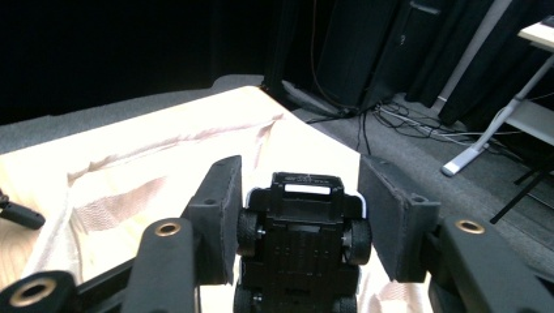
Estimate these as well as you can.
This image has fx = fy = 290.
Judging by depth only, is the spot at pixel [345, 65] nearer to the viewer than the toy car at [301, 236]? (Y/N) N
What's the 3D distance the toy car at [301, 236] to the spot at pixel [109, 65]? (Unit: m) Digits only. 1.41
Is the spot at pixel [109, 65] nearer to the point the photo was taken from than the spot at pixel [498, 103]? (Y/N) Y
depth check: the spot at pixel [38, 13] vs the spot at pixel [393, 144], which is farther spot at pixel [393, 144]
